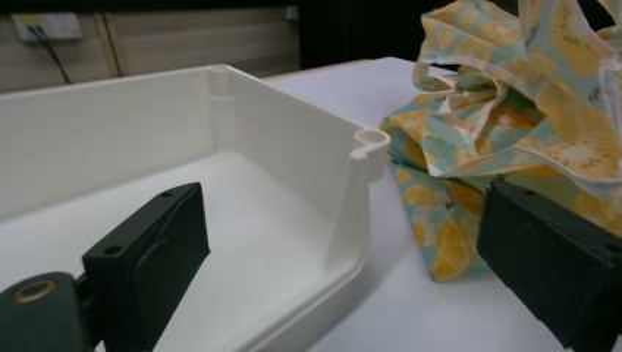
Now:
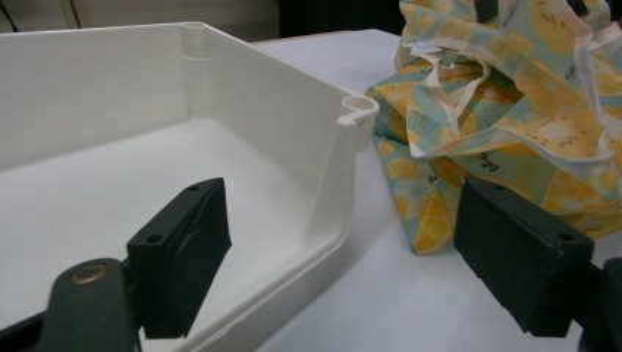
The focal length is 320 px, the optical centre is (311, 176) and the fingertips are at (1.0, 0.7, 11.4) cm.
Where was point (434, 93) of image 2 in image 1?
[449, 119]
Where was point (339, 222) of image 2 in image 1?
[356, 250]
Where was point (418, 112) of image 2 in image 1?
[433, 137]
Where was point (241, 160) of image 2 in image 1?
[262, 191]
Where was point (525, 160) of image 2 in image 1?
[547, 181]
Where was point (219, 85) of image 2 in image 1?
[242, 121]
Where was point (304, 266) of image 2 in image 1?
[324, 293]
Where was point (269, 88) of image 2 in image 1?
[287, 123]
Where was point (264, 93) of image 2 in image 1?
[284, 127]
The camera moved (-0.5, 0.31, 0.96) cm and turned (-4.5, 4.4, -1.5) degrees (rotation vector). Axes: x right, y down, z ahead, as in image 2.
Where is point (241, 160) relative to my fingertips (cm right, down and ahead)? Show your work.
Same point in image 1: (262, 191)
Lens distortion: small
Corrected for the turn = (262, 191) rotated by (4.5, -4.4, 1.5) degrees = (236, 164)
Disparity in x = 236 − 241 = -5 px, too small to triangulate
Estimated depth ≈ 25.6 cm
Right of the camera = (x − centre x) × depth ÷ focal length = (241 − 311) × 25.6 ÷ 320 = -5.6 cm
Down from the camera = (y − centre y) × depth ÷ focal length = (160 − 176) × 25.6 ÷ 320 = -1.3 cm
Offset = (right, down, depth) − fingertips = (-5.6, -1.3, 25.6) − (1.0, 0.7, 11.4) = (-6.6, -2.0, 14.2) cm
If I closed now, would that point be between the fingertips? no
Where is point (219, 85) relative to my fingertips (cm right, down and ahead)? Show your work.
Same point in image 1: (242, 121)
Lens distortion: small
Corrected for the turn = (242, 121) rotated by (4.5, -4.4, 1.5) degrees = (216, 91)
Disparity in y = 91 − 85 = 6 px, too small to triangulate
Estimated depth ≈ 26.7 cm
Right of the camera = (x − centre x) × depth ÷ focal length = (219 − 311) × 26.7 ÷ 320 = -7.7 cm
Down from the camera = (y − centre y) × depth ÷ focal length = (85 − 176) × 26.7 ÷ 320 = -7.6 cm
Offset = (right, down, depth) − fingertips = (-7.7, -7.6, 26.7) − (1.0, 0.7, 11.4) = (-8.7, -8.3, 15.3) cm
If I closed now, would that point be between the fingertips? no
